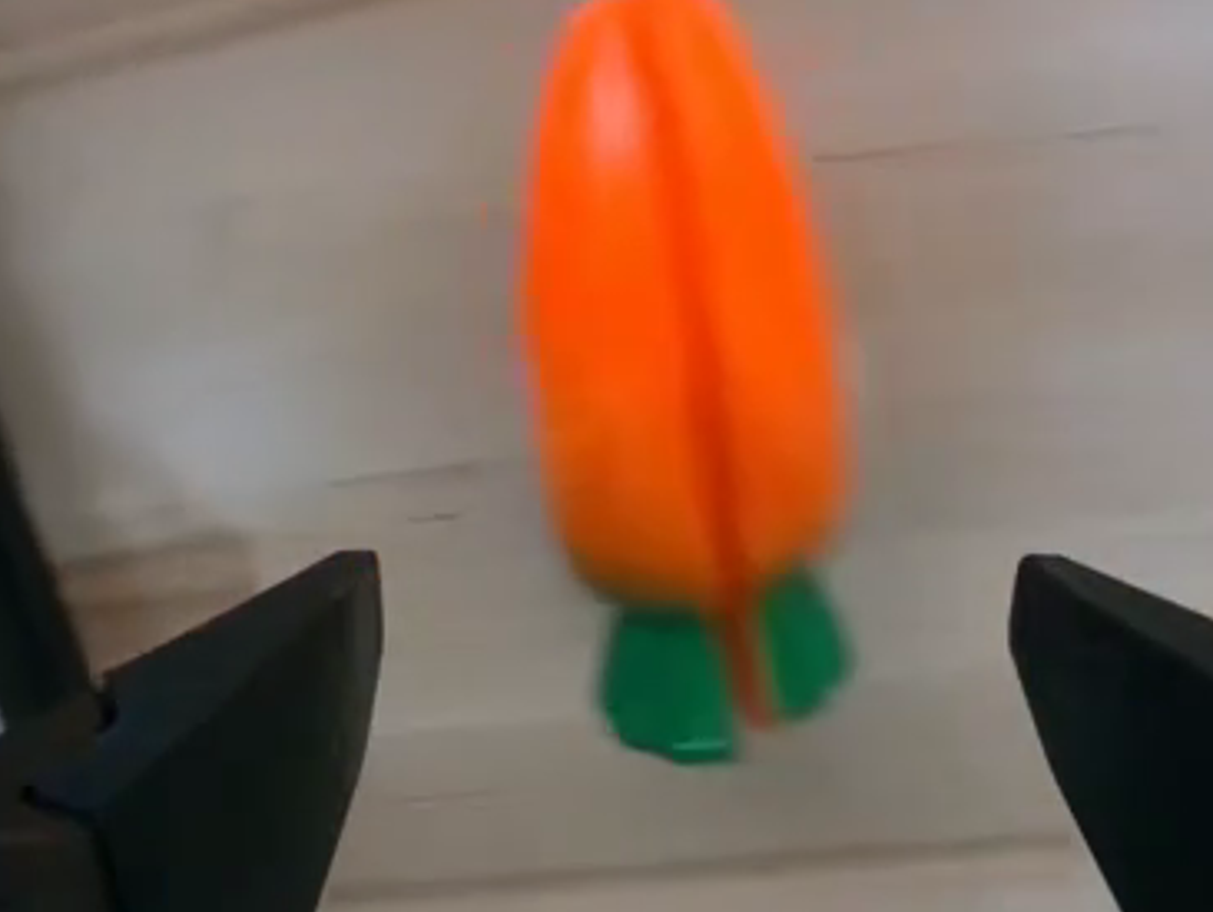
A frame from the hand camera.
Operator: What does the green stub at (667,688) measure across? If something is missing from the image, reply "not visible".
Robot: Around 0.7 inches.
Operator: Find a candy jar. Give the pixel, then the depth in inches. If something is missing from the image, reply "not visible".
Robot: not visible
